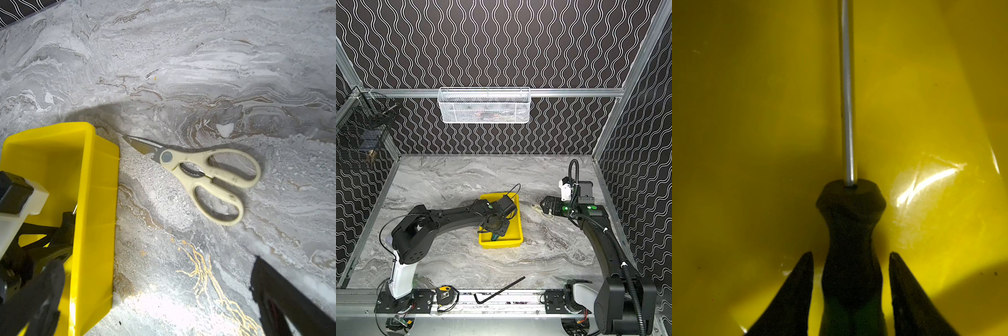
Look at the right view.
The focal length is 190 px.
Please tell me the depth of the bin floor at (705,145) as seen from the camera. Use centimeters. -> 9.5
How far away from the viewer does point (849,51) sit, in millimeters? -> 74
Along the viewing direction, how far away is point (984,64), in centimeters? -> 6.7
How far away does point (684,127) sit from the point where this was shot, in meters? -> 0.093
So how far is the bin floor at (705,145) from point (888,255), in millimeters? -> 106
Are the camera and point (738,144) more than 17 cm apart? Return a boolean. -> False
